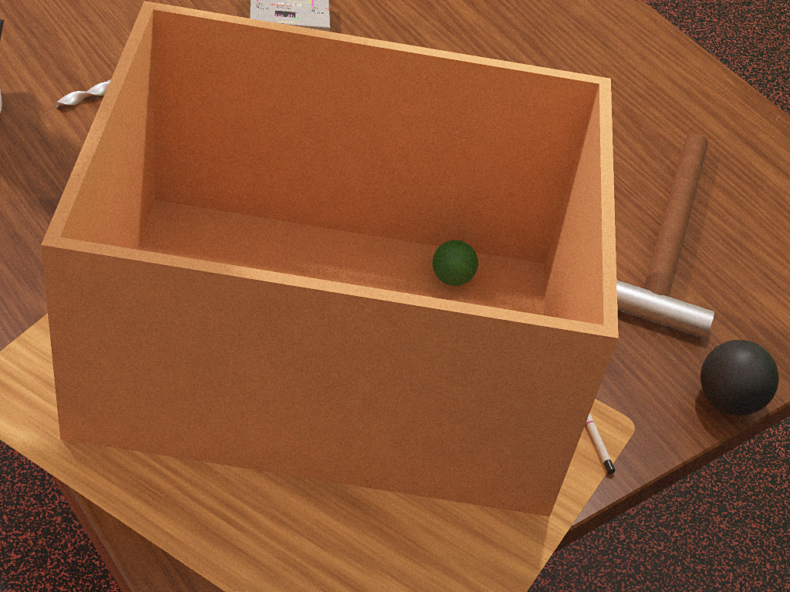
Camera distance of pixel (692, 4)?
2.94 meters

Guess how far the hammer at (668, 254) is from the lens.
1.24 meters

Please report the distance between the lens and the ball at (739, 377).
1.10 meters

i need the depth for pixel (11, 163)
1.25 meters

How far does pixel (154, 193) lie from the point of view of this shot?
1.23 meters

